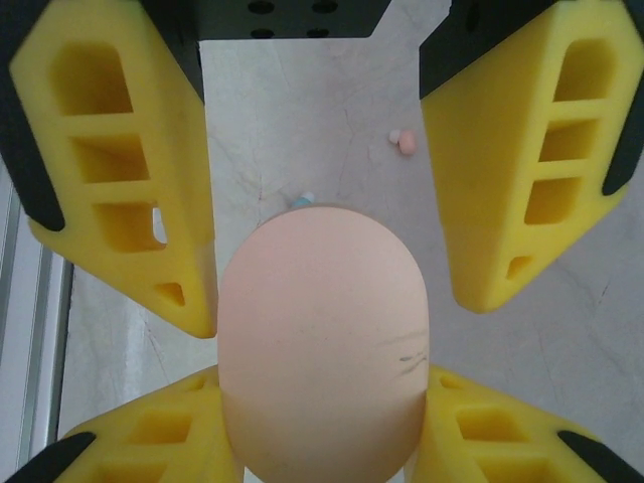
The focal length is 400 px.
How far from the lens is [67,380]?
298mm

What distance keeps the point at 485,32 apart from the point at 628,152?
35 millimetres

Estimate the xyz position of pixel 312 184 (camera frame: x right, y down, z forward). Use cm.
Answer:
(-0.4, -5.1, 34.5)

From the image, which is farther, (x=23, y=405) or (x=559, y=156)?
(x=23, y=405)

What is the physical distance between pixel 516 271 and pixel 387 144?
29.2 cm

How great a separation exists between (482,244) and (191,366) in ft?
0.91

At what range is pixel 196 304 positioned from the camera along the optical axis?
0.08 m

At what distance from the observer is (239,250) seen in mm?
73

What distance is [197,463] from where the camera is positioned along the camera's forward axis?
0.185 feet

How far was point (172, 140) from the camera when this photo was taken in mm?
65

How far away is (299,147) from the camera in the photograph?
352 mm

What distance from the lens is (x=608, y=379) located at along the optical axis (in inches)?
12.77

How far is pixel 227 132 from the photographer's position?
1.152ft

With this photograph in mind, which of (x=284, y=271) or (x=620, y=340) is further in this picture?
(x=620, y=340)

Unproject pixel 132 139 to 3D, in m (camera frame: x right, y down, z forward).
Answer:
(-0.030, -0.017, 0.064)

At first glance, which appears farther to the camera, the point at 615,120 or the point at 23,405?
the point at 23,405

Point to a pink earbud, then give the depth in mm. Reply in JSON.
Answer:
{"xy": [406, 143], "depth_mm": 347}

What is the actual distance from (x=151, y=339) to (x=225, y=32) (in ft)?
0.88
